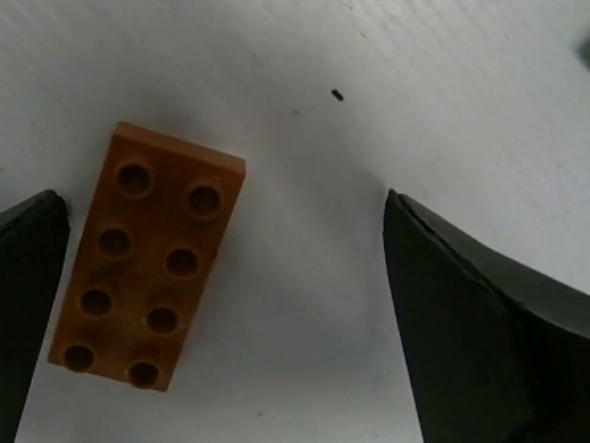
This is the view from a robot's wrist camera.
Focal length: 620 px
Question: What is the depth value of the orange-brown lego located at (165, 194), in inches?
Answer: 6in

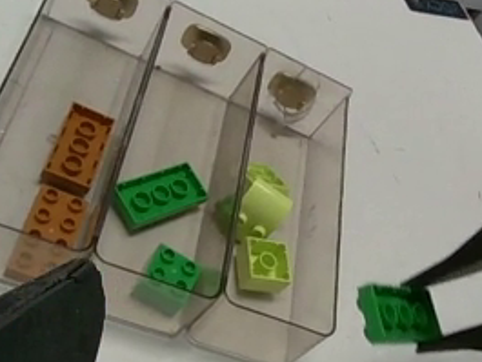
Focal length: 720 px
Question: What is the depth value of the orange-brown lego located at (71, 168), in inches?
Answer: 18in

